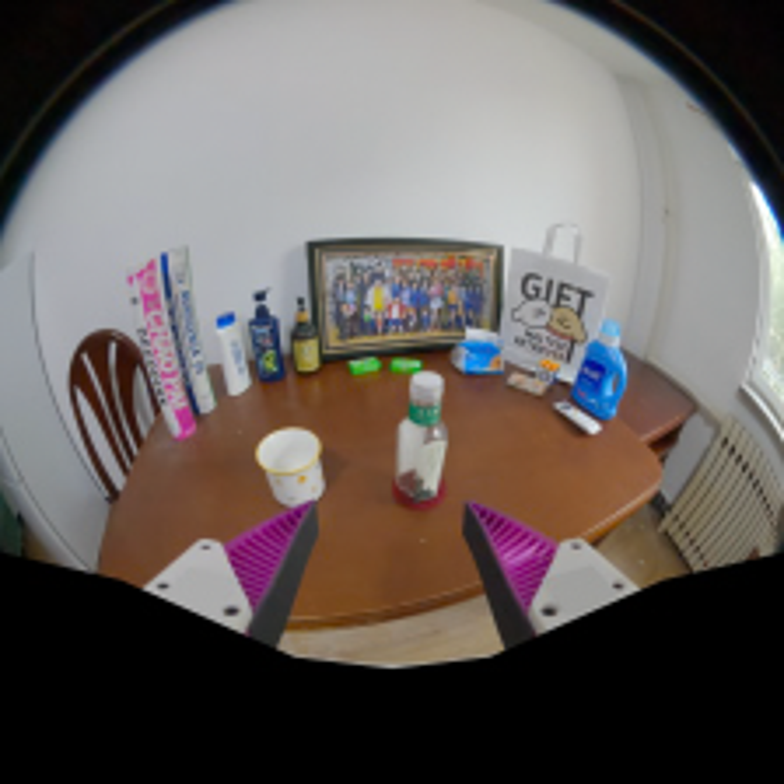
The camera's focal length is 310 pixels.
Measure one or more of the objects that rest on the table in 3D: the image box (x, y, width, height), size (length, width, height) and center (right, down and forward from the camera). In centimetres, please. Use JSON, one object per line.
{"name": "clear glass bottle", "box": [396, 371, 52, 133], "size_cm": [6.2, 3.7, 21.3], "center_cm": [3.7, 8.3, 39.4]}
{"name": "white cup", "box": [256, 427, 70, 81], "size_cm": [10.0, 9.4, 9.4], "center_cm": [-14.9, 12.1, 44.2]}

